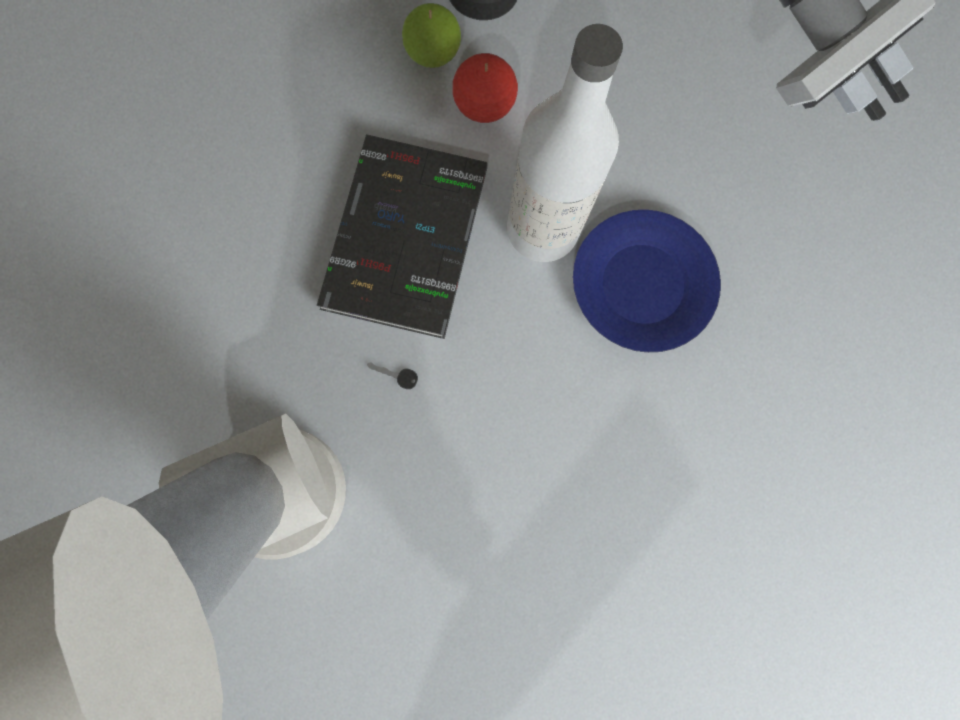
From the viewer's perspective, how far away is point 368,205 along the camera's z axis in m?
0.711

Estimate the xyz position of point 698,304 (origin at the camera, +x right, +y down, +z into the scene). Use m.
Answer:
(0.221, -0.056, 0.705)

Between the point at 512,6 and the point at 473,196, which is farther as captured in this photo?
the point at 512,6

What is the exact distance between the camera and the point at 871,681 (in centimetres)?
65.2

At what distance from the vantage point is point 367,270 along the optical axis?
27.46 inches

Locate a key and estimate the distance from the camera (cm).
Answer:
[401, 376], 69.1 cm

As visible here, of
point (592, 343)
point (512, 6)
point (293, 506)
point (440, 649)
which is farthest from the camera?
point (512, 6)

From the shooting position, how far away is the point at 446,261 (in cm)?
70.2

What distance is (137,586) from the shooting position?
0.219 m

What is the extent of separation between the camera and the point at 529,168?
21.71 inches

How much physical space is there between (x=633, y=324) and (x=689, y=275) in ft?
0.259

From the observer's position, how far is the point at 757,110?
761 mm

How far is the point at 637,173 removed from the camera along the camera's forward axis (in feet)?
2.439

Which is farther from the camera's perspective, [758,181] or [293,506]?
[758,181]

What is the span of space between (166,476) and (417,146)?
40.5 centimetres

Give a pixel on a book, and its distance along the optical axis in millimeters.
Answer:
(403, 236), 705 millimeters

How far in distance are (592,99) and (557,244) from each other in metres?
0.216

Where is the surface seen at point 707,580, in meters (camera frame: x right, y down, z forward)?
(0.217, 0.210, 0.665)

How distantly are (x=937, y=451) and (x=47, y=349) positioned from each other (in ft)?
2.921
